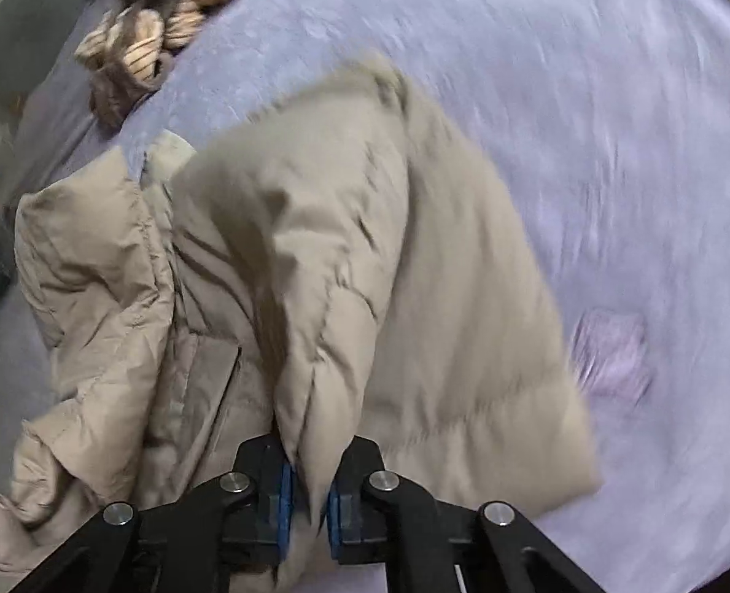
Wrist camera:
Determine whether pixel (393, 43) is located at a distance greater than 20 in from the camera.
No.
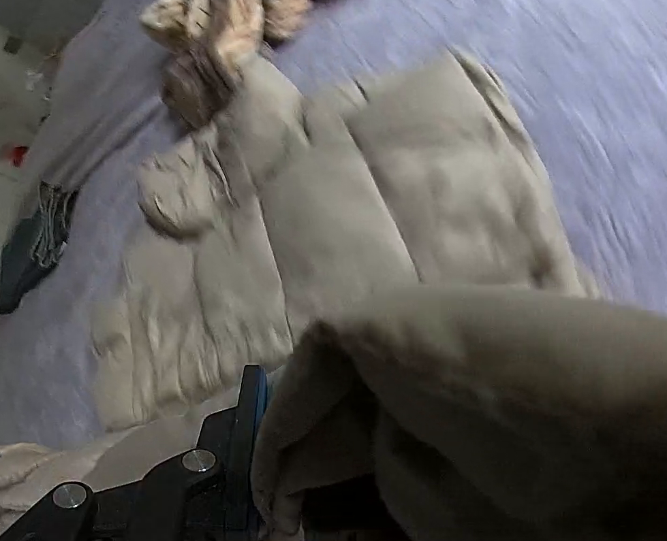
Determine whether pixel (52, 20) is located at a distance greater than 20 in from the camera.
Yes.
